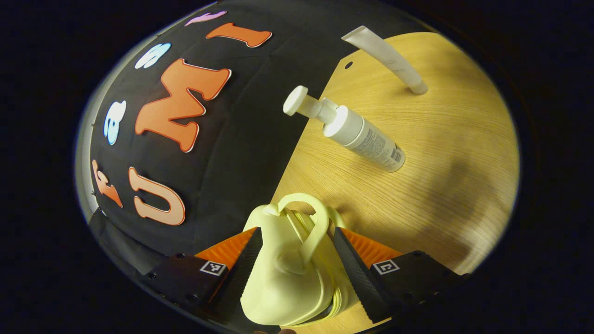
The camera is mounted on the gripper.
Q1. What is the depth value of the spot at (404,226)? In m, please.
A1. 0.151

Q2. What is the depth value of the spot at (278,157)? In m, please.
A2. 0.612

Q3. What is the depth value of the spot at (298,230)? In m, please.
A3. 0.212

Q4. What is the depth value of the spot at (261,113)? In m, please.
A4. 0.518

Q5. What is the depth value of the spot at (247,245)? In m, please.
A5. 0.103

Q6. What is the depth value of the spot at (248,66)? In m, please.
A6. 0.436

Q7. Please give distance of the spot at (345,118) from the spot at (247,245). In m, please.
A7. 0.165

